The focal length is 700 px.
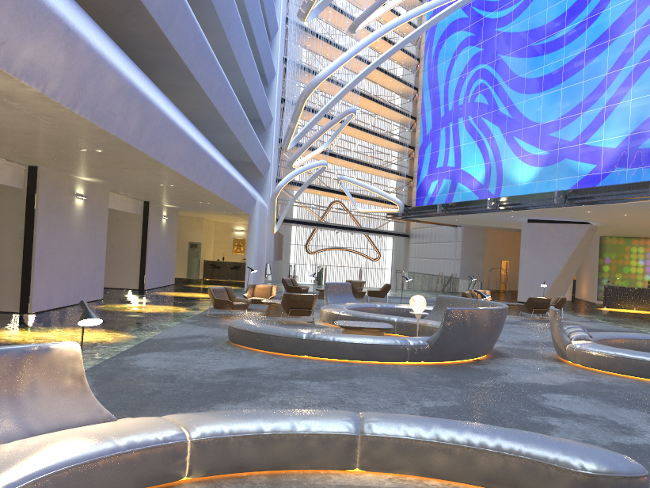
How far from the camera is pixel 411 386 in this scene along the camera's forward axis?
966 centimetres

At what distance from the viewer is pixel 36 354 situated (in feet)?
16.8

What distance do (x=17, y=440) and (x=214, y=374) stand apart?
5196 millimetres

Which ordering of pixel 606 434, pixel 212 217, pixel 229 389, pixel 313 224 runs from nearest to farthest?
pixel 606 434 → pixel 229 389 → pixel 212 217 → pixel 313 224

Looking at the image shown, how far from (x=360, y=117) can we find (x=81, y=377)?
49.8 meters

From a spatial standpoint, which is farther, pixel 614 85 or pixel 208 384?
pixel 614 85

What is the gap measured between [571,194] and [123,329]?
1784cm

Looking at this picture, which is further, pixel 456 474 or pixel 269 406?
pixel 269 406

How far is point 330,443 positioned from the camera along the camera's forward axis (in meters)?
5.56

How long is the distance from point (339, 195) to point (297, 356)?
40629mm

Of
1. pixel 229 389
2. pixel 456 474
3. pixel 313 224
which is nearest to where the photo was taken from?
pixel 456 474

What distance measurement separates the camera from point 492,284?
4806cm

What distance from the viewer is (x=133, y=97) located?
11180 millimetres

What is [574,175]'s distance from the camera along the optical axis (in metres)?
28.2

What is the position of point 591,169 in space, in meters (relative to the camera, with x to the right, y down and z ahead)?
(10.45, -2.94, 27.23)

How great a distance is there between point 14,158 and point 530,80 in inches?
922

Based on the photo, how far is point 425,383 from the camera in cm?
997

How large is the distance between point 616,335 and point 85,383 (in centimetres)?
1250

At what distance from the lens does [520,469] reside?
514 centimetres

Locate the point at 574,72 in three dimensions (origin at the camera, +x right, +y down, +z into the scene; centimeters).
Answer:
(1027, -706, 2862)

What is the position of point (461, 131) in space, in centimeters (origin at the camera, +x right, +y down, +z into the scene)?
(736, -606, 3753)

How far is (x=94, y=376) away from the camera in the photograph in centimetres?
923

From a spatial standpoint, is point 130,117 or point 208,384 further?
point 130,117
